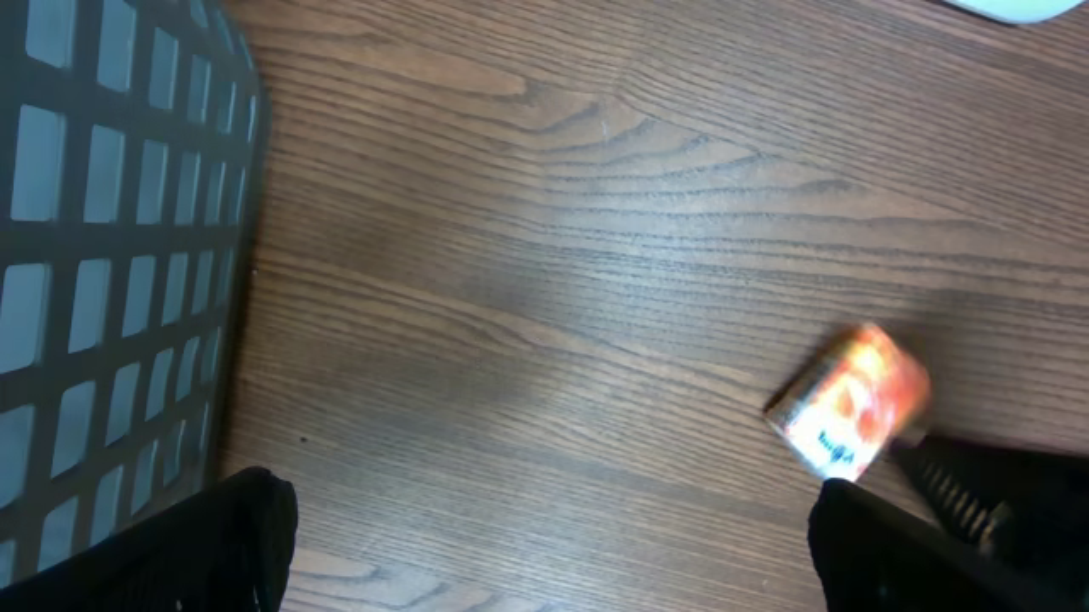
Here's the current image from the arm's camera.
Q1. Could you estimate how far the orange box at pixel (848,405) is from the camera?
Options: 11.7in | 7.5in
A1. 11.7in

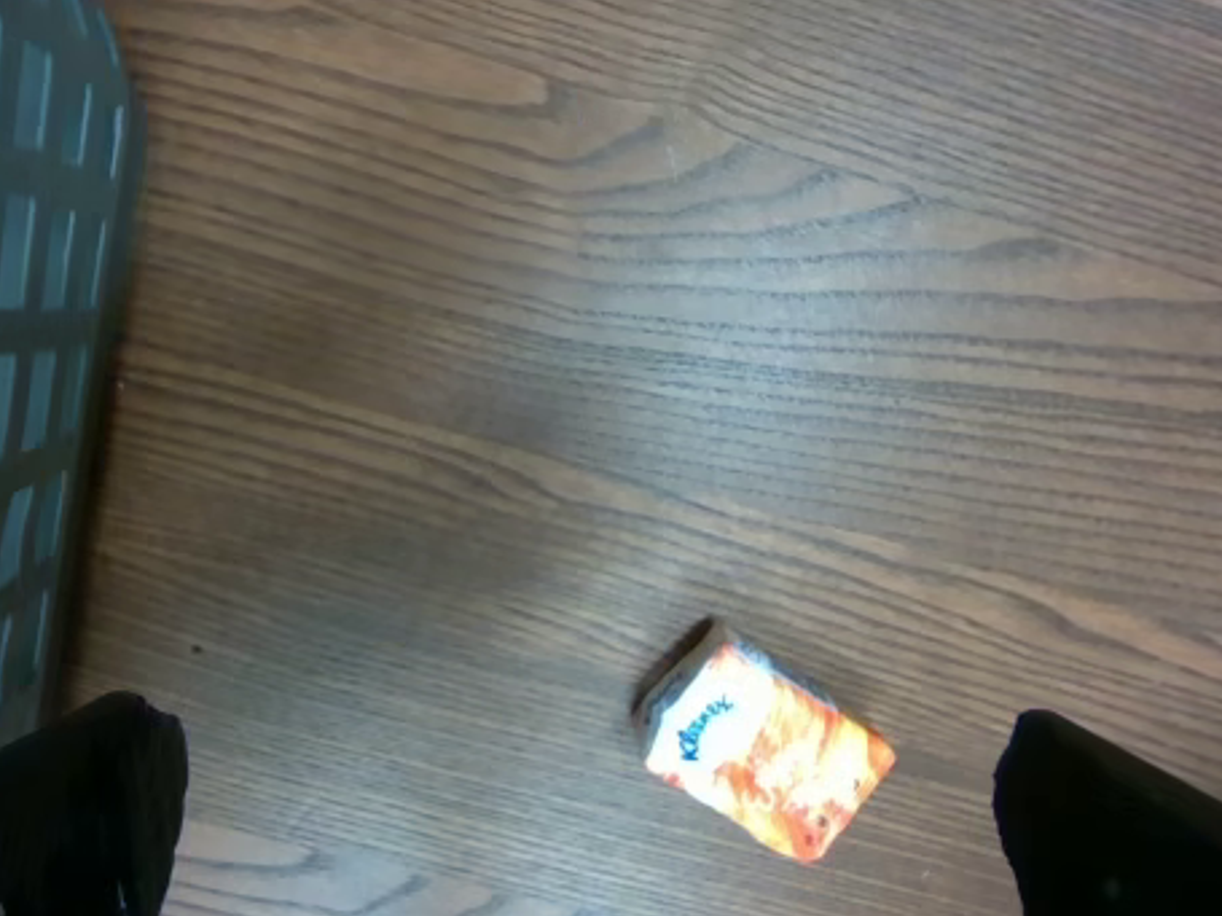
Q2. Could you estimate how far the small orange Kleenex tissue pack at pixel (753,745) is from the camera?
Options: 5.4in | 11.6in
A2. 11.6in

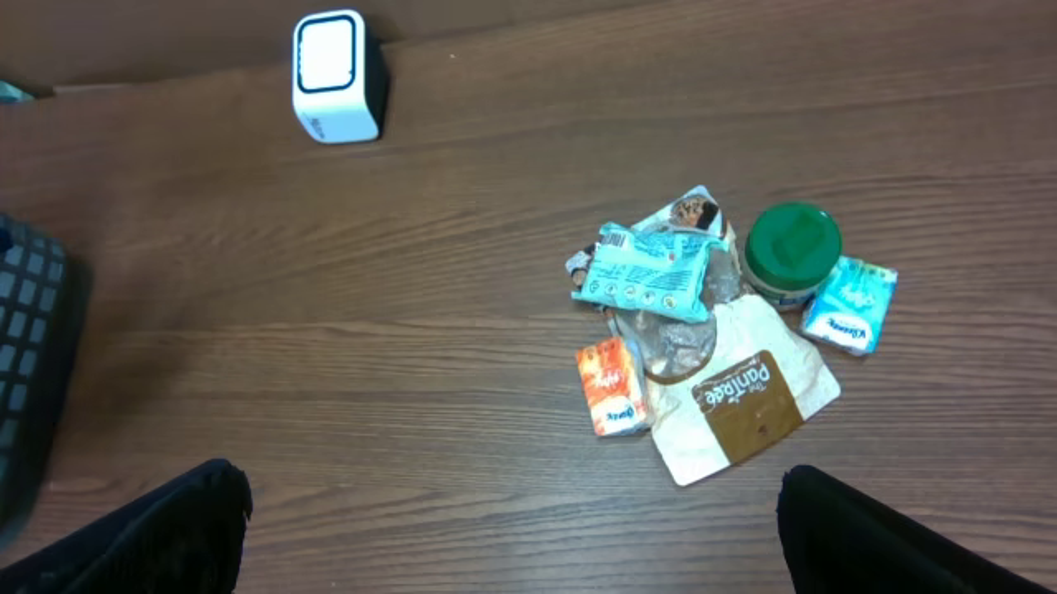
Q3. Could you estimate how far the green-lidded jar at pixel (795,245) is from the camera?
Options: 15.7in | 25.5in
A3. 15.7in

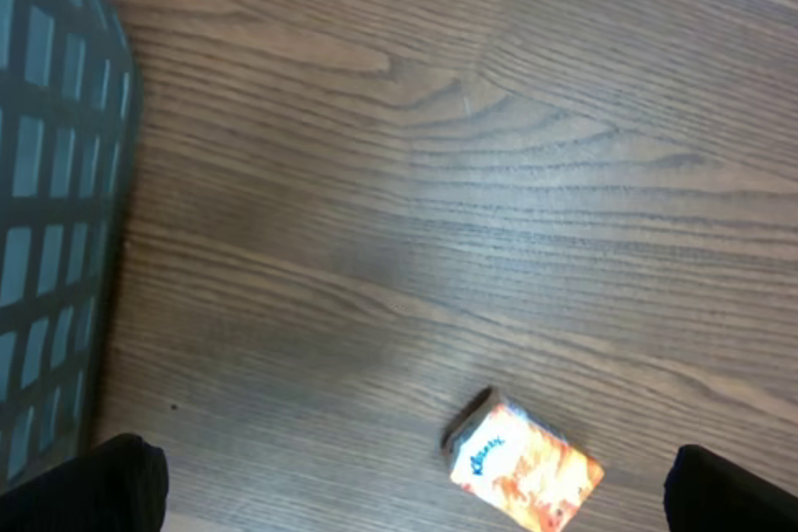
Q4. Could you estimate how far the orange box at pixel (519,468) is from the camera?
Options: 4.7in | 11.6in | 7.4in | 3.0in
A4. 11.6in

